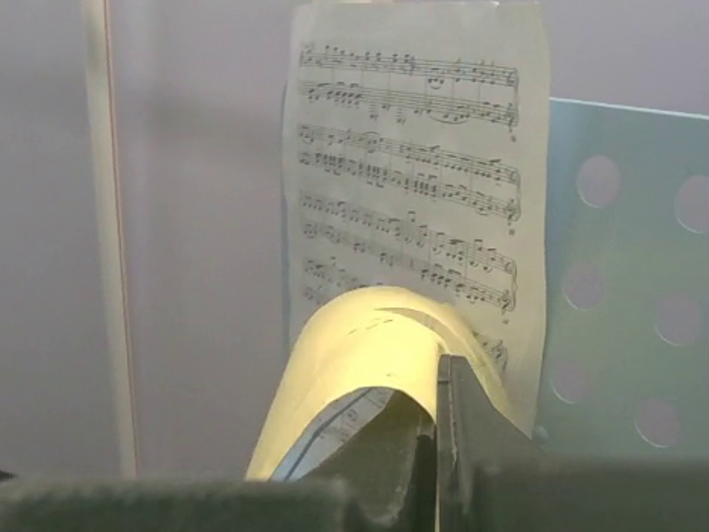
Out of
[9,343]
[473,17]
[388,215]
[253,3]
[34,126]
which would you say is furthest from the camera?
[9,343]

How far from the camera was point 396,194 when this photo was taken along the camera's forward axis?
346 millimetres

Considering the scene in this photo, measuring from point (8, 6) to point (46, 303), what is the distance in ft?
1.182

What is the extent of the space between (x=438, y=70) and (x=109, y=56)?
1.692 feet

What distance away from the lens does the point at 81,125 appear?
2.564 ft

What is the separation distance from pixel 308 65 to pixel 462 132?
0.131 m

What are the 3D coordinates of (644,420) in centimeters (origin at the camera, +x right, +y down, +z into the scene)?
(11.4, 6.1, 24.3)

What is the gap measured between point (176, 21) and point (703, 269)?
0.619m

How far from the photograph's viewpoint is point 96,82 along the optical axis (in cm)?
72.3

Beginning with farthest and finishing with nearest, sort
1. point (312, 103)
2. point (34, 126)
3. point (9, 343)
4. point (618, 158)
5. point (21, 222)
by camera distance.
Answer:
point (9, 343) → point (21, 222) → point (34, 126) → point (312, 103) → point (618, 158)

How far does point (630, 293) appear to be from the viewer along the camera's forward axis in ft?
0.789

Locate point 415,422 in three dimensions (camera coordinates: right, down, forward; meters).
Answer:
(0.010, 0.024, 0.099)

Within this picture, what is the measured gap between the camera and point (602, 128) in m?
0.241

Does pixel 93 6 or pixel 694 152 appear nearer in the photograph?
pixel 694 152

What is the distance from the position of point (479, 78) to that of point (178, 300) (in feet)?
2.047

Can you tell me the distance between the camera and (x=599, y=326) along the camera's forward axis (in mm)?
254

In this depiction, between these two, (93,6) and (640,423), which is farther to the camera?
(93,6)

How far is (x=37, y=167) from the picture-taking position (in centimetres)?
83.4

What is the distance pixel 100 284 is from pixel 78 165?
0.476ft

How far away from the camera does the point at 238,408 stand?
0.851 m

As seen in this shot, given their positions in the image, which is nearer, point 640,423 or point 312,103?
point 640,423

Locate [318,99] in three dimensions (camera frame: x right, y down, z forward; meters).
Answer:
(-0.019, -0.095, 0.383)

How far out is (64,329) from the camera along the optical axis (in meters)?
0.916
